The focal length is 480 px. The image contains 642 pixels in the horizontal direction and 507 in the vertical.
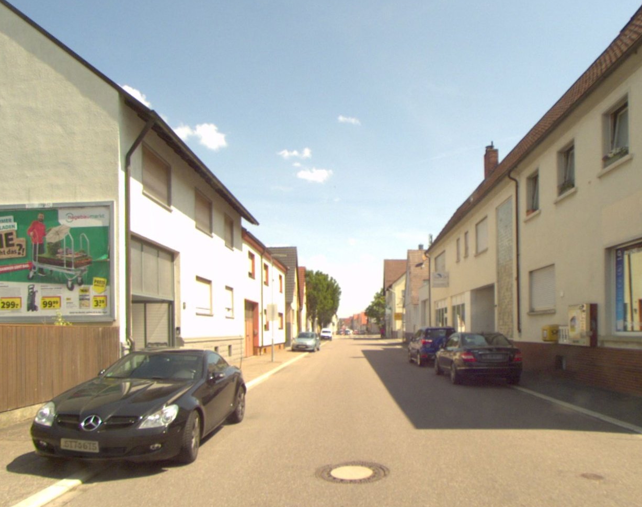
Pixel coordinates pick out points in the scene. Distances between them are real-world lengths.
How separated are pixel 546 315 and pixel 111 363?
1181 centimetres

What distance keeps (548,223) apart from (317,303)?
3561 cm

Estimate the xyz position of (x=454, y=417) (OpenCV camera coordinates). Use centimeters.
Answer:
(247, 301, 826)

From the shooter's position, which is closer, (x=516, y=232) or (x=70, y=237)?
(x=70, y=237)

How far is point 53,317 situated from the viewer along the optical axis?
38.1ft

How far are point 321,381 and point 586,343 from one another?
769 cm

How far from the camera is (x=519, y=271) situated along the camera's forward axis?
16084 mm

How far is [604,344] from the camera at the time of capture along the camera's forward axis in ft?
33.9

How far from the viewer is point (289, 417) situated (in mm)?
8707

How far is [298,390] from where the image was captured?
1264 cm

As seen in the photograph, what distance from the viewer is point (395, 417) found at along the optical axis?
27.1 ft

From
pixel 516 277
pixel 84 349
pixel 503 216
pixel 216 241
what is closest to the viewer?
pixel 84 349

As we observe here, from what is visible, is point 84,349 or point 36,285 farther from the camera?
point 36,285

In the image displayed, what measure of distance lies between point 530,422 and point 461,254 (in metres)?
17.8

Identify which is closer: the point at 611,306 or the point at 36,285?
the point at 611,306

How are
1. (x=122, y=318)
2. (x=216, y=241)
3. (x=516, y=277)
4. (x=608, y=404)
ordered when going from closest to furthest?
1. (x=608, y=404)
2. (x=122, y=318)
3. (x=516, y=277)
4. (x=216, y=241)

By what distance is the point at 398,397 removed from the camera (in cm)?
1078

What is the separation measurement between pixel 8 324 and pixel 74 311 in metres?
1.68

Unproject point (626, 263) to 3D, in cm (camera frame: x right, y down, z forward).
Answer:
(685, 24, 1040)

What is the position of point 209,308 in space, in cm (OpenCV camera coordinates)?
(-429, 220, 1870)

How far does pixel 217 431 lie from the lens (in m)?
7.21

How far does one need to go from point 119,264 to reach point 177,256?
13.4 feet

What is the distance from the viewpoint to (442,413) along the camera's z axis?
859cm
